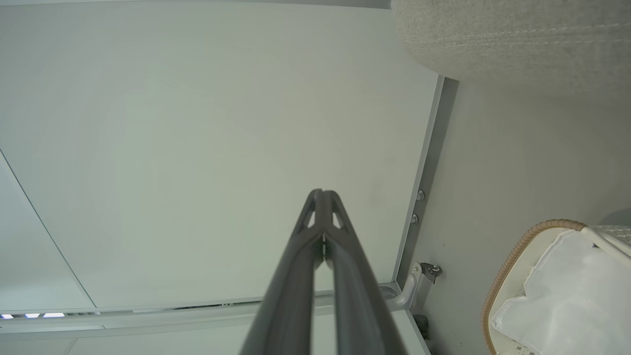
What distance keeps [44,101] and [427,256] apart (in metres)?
1.19

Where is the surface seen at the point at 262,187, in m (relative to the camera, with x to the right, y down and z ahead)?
(-0.156, 0.031, 0.726)

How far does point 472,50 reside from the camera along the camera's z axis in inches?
8.59

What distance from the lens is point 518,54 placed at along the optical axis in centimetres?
17.7

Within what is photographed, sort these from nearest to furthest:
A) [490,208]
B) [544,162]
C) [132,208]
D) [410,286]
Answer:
1. [544,162]
2. [490,208]
3. [132,208]
4. [410,286]

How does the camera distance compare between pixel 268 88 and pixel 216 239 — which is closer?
pixel 268 88

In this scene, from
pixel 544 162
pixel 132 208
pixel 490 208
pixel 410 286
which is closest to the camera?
pixel 544 162

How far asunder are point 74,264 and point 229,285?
51.1 centimetres

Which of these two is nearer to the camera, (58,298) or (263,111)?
(263,111)

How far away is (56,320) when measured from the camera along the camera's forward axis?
31.78 inches

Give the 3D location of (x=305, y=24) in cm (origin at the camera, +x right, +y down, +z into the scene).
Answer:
(-2.0, -35.2, 55.3)

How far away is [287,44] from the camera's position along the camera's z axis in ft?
1.86

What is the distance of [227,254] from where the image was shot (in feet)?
2.71

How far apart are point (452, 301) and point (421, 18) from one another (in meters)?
0.79

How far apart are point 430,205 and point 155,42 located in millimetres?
906

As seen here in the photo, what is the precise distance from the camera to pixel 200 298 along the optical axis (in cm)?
90.7

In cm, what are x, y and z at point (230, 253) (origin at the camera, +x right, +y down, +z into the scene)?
(-28.5, 26.0, 82.7)

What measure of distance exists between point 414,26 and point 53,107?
2.622ft

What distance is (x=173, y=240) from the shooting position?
77.2 centimetres

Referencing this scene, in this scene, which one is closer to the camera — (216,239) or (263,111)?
(263,111)

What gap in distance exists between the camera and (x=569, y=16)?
0.13 meters

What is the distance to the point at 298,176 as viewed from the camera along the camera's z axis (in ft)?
2.38

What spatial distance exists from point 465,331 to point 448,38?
2.572 feet
